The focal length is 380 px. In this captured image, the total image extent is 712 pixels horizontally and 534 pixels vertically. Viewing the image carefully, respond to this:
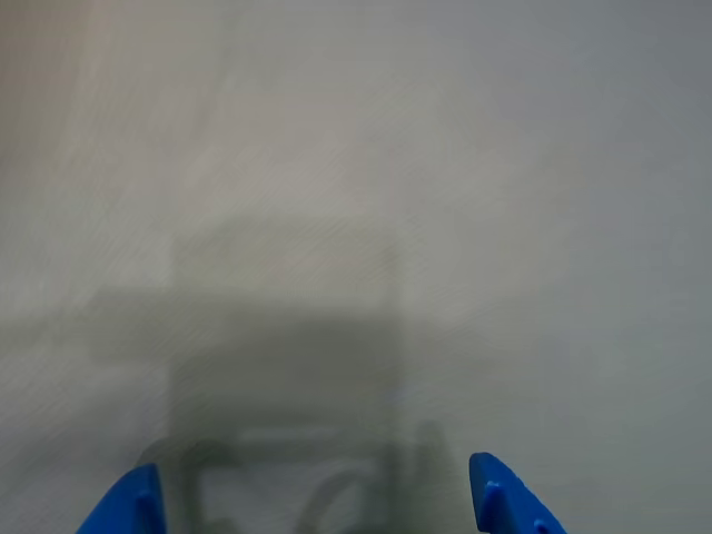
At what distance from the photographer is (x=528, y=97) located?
15.2 centimetres

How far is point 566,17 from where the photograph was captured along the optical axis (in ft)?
0.531

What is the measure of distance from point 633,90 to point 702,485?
0.163m

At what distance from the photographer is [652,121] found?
6.47 inches

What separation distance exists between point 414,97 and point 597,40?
9.2 cm

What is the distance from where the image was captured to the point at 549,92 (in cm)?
15.5

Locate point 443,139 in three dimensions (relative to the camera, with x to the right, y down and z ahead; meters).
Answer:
(0.033, -0.049, 0.142)

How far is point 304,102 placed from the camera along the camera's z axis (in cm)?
13.3

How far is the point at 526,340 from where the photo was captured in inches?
5.49

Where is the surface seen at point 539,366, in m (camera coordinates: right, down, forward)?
(0.066, 0.034, 0.139)

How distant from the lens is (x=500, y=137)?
14.8 centimetres

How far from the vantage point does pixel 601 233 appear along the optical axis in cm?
15.2

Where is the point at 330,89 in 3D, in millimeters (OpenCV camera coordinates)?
(-8, -64, 135)

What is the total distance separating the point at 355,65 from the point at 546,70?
79 mm

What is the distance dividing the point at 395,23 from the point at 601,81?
91 millimetres

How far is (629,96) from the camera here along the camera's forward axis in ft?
0.536
